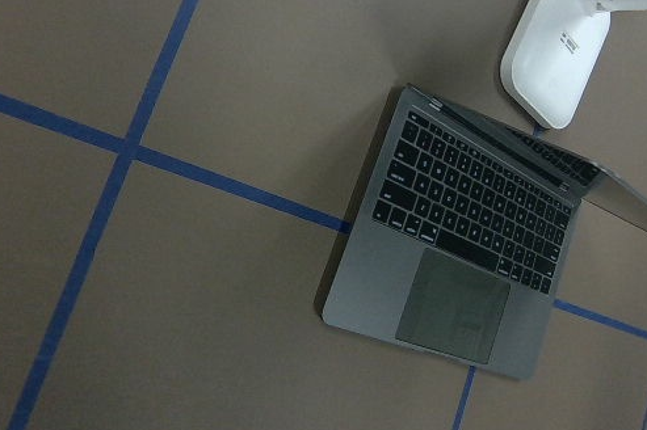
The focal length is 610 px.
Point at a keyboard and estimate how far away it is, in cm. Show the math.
Pixel: (448, 195)
Opposite edges: (455, 255), (497, 161)
Span in pixels = √((497 − 455)² + (255 − 161)²) = 103 px
True span ≈ 10.3 cm
Depth = focal length × true span ÷ span in pixels = 610 × 10.3 ÷ 103 = 61.0 cm
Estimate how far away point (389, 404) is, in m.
0.549
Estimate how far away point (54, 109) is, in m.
0.371
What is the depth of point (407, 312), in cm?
54.7
